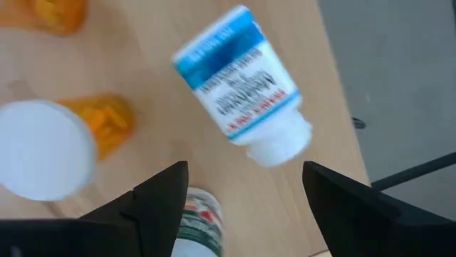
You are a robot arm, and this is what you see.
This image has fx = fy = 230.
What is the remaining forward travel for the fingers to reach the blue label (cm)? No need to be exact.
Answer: around 3 cm
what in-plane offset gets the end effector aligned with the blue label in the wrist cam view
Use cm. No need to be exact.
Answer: 0 cm left; 3 cm up
